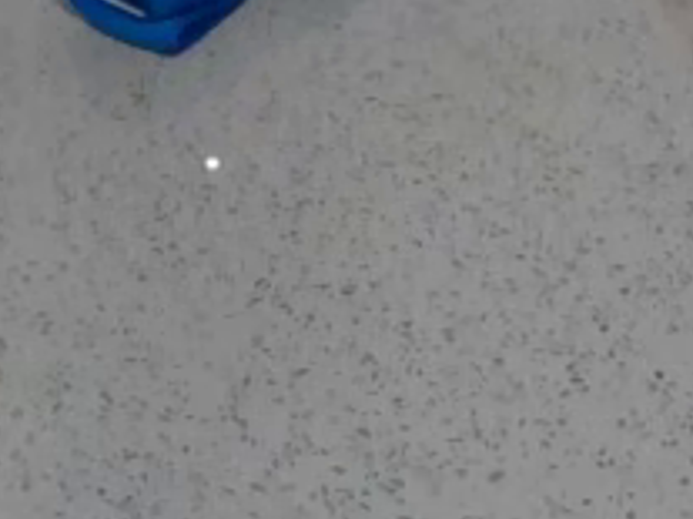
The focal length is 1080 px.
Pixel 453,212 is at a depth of 40.2 centimetres.
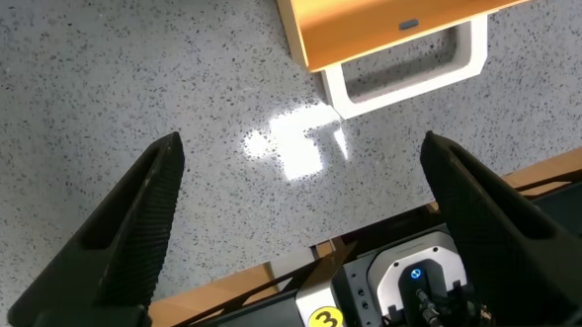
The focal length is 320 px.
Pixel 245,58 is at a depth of 28.4 centimetres.
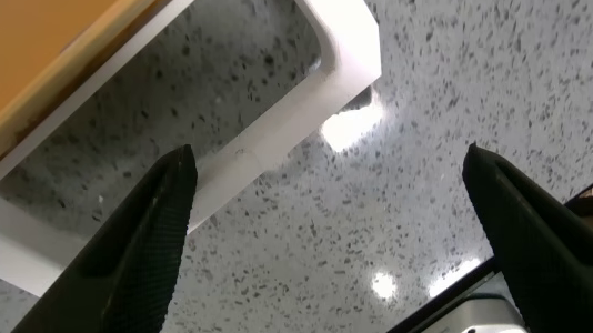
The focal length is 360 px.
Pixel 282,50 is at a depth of 14.3 centimetres.
